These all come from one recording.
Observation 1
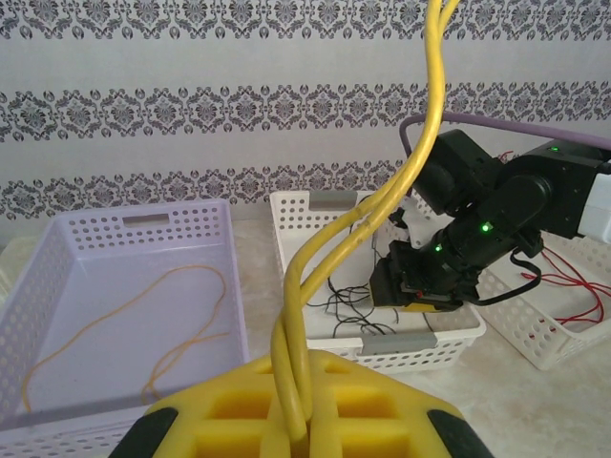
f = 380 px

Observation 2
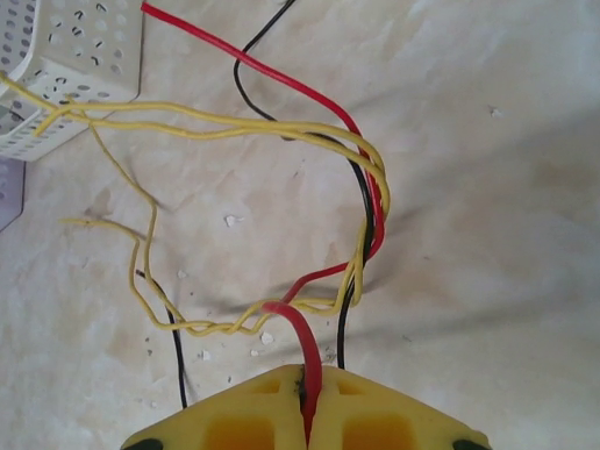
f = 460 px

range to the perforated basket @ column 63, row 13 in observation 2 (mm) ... 313
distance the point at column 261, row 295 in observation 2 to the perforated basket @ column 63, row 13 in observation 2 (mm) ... 243
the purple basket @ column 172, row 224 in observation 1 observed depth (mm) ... 587
